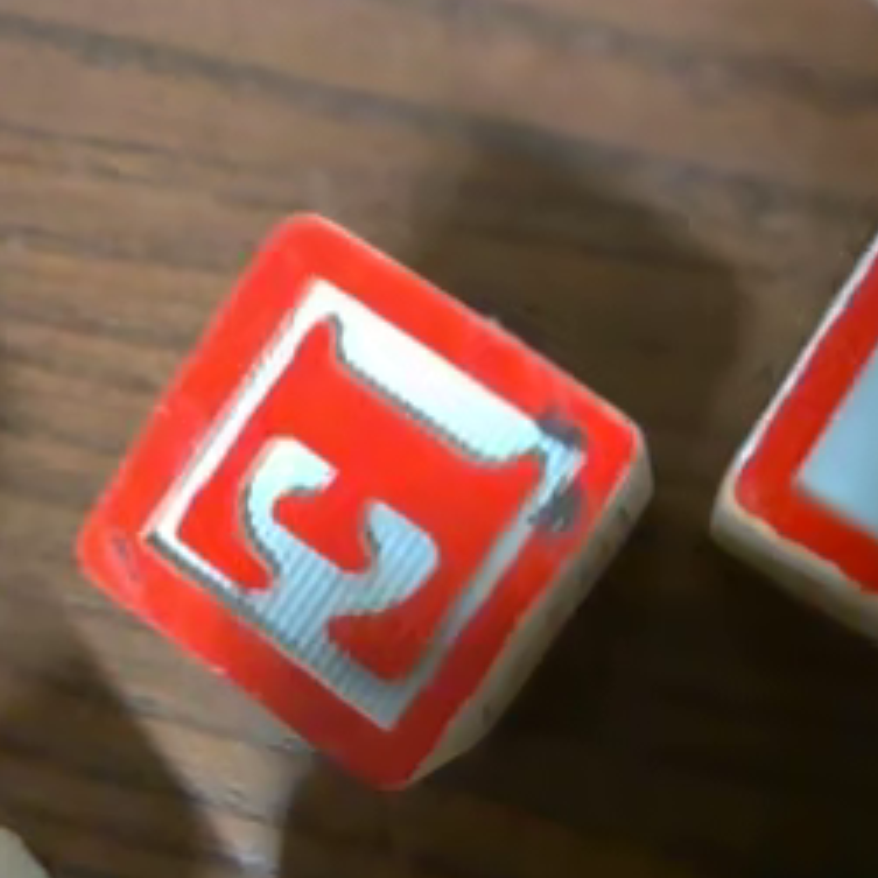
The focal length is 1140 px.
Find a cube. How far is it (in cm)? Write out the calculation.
Location: (372, 501)
Endpoints: (240, 684), (492, 322)
Size in pixels = sqrt((492 - 240)^2 + (684 - 322)^2) = 441 px
Physical size: about 3.0 cm
Depth = focal length * physical size / size in pixels = 1140 * 3.0 / 441 = 7.8 cm
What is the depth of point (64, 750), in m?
0.114
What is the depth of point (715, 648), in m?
0.102
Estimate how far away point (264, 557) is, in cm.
7.9
